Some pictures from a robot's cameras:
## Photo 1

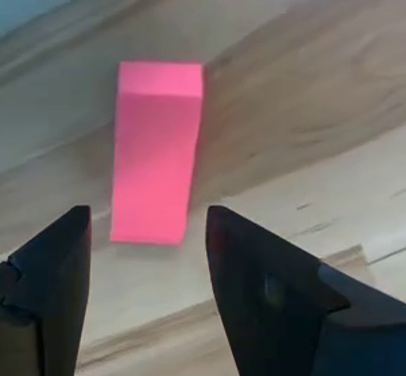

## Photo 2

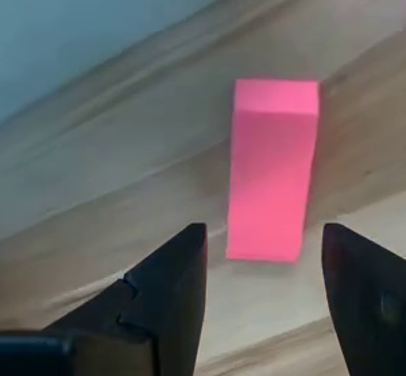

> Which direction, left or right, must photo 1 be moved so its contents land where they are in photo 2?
Right.
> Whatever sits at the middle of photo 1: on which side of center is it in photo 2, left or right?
Right.
